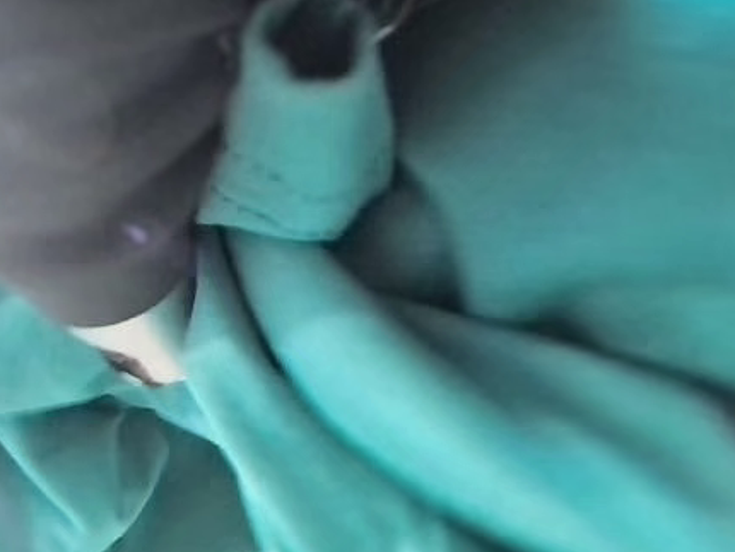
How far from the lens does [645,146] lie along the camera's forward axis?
97mm

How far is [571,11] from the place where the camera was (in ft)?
0.313

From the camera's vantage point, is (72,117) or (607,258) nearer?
(72,117)

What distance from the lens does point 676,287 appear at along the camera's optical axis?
0.101 meters

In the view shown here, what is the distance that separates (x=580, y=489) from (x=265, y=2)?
0.093 metres

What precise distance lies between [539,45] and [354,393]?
65mm

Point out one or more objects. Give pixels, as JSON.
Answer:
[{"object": "teal cloth", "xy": [542, 395]}]

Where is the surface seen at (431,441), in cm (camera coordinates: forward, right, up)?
(9.3, 1.1, -2.8)

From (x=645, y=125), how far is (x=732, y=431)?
53mm

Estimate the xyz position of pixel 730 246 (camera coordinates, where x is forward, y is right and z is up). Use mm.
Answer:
(98, 58, 4)

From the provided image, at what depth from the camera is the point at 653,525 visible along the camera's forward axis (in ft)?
0.321

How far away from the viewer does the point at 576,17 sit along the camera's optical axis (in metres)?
0.095

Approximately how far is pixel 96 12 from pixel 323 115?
0.110ft

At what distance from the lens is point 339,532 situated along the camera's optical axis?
0.329ft

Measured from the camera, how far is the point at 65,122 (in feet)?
0.236

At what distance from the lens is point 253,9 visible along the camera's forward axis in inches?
3.23
